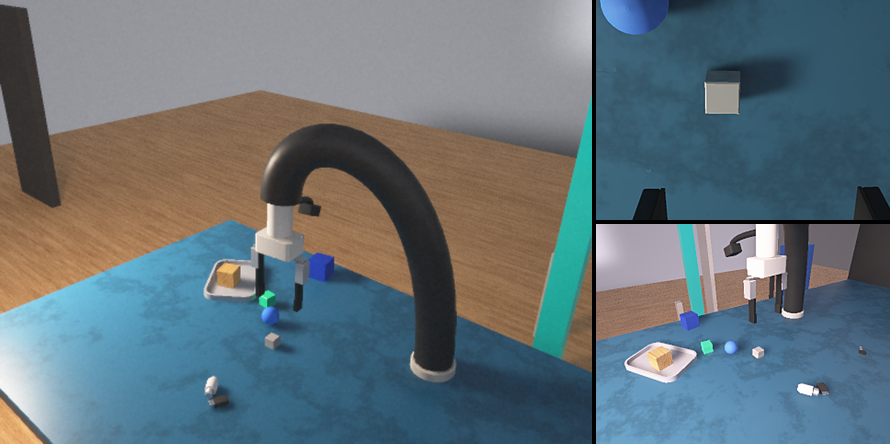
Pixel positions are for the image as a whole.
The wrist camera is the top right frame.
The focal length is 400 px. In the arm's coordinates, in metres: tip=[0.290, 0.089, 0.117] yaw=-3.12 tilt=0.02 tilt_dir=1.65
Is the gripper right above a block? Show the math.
Block: pixel (722, 92)
Spot straight below the gripper: (751, 93)
Error right in the picture ~ -0.020 m
Error up in the picture ~ 0.011 m
Picture right, in the arm's axes = (cos(yaw), sin(yaw)) = (cos(-3.12), sin(-3.12)) = (-1.000, -0.022)
Picture up, in the arm's axes = (-sin(yaw), cos(yaw)) = (0.022, -1.000)
Move = error right * picture right + error up * picture up = -0.020 * (-1.000, -0.022) + 0.011 * (0.022, -1.000) = (0.020, -0.011) m
Goal = tip + move = (0.290, 0.089) + (0.020, -0.011) = (0.310, 0.078) m
Distance to move = sqrt(0.020**2 + (-0.011)**2) = 0.023 m
Lined up (within 0.02 m)? 0.023 >= 0.02, so no
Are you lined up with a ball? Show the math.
Ball: pixel (634, 1)
Spot straight below the gripper: (751, 93)
Error right in the picture ~ -0.066 m
Error up in the picture ~ 0.074 m
Picture right, in the arm's axes = (cos(yaw), sin(yaw)) = (cos(-3.12), sin(-3.12)) = (-1.000, -0.022)
Picture up, in the arm's axes = (-sin(yaw), cos(yaw)) = (0.022, -1.000)
Move = error right * picture right + error up * picture up = -0.066 * (-1.000, -0.022) + 0.074 * (0.022, -1.000) = (0.068, -0.073) m
Goal = tip + move = (0.290, 0.089) + (0.068, -0.073) = (0.358, 0.016) m
Distance to move = sqrt(0.068**2 + (-0.073)**2) = 0.100 m
Lined up (within 0.02 m)? 0.100 >= 0.02, so no
